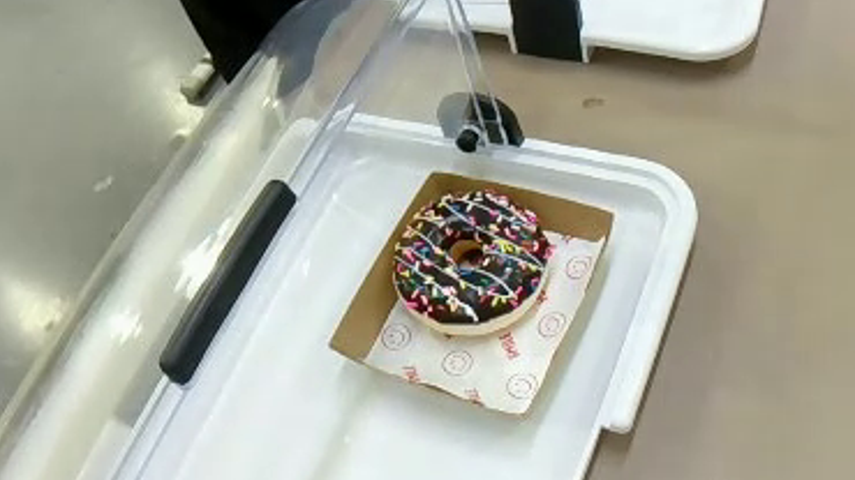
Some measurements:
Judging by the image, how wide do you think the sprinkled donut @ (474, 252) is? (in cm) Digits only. 9.0
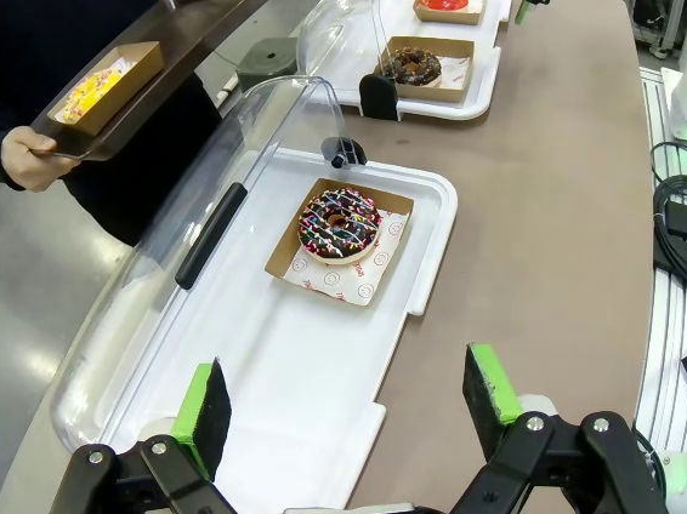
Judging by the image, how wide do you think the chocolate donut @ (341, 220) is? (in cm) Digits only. 9.2
